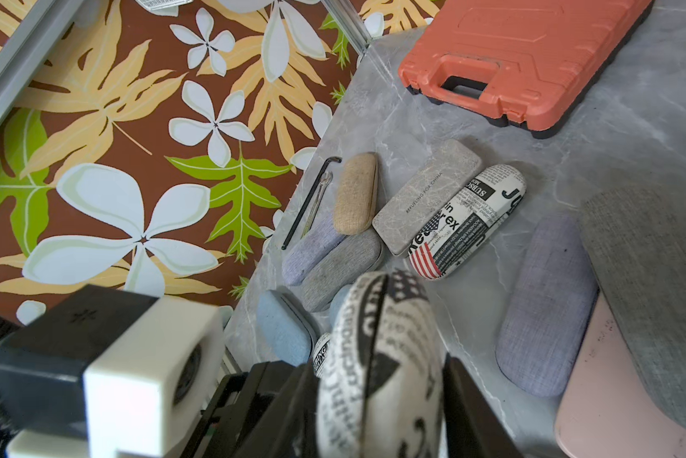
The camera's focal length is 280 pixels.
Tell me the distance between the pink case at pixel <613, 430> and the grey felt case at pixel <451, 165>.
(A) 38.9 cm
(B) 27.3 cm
(B) 27.3 cm
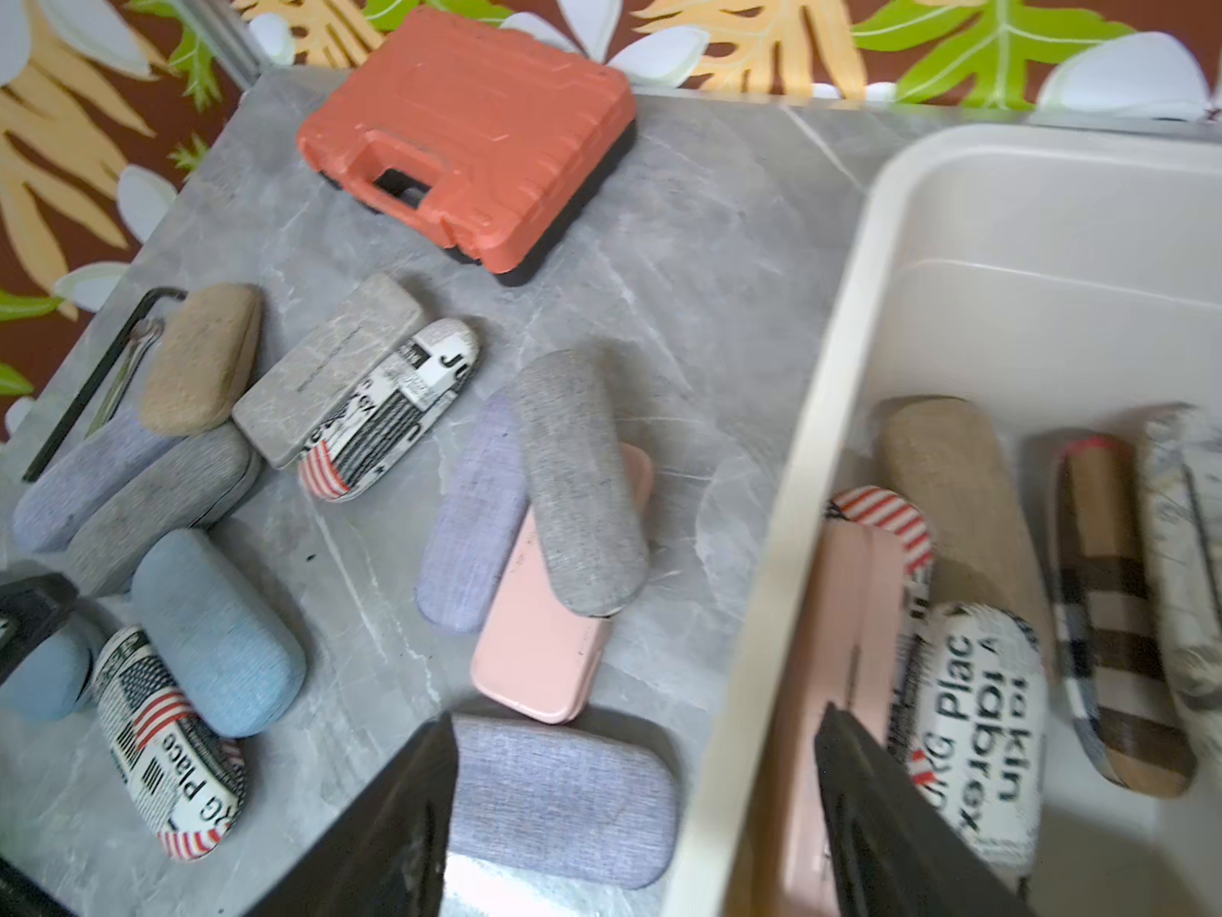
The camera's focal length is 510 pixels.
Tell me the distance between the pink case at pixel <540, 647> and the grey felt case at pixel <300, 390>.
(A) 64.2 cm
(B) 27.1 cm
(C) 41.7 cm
(B) 27.1 cm
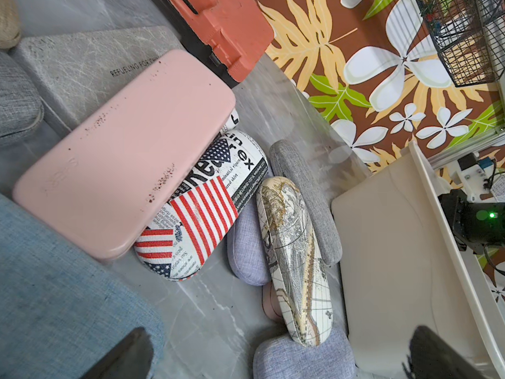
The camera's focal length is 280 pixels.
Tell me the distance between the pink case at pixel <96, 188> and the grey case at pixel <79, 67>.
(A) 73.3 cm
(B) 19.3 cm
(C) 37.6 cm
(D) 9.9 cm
(D) 9.9 cm
